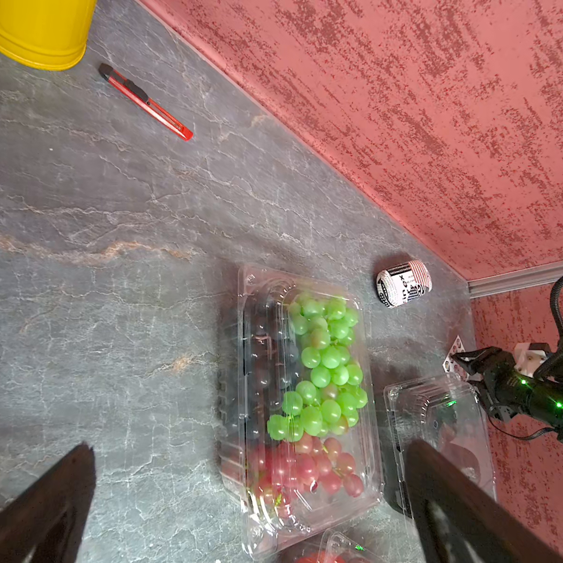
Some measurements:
[request] Ignoring the half of the frame that the red cutter is in, which half remains to look at, left or right?
[reply] right
[request] To get the red cutter farther from the gripper, should someone slide it left or right in the camera image?
[reply] left
